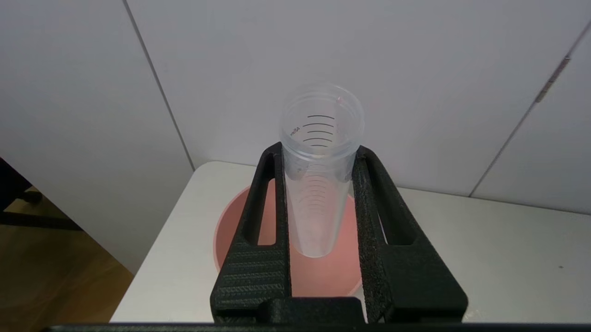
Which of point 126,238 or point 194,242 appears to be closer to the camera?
point 194,242

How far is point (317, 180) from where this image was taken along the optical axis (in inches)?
4.64

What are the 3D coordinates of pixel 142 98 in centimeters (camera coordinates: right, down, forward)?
(-18.9, -8.2, 37.4)

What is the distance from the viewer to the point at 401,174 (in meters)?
0.397

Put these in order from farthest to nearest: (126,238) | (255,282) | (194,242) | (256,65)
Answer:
(126,238) → (194,242) → (256,65) → (255,282)

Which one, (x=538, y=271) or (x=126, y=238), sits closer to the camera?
(x=538, y=271)

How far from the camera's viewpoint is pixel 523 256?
33.8cm

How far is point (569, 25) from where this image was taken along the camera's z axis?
0.765 feet

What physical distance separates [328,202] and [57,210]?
60.19 inches

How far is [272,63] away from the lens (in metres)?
0.306

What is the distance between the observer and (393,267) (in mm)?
72

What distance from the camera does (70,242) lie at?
125.5cm

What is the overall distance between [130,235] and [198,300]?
51.7cm

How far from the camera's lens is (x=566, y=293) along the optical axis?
1.020 feet

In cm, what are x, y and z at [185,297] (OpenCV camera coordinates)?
(-11.8, 14.7, 32.5)

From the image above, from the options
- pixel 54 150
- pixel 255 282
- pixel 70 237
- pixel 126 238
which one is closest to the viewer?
pixel 255 282

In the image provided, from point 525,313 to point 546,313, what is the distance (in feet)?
0.065

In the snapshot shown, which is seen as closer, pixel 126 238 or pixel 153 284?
pixel 153 284

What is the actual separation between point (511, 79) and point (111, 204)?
27.56 inches

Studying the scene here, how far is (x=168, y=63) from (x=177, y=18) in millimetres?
58

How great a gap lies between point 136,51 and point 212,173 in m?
0.187

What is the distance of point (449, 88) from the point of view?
0.291 meters

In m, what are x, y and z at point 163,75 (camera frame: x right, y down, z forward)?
(-0.149, -0.102, 0.341)
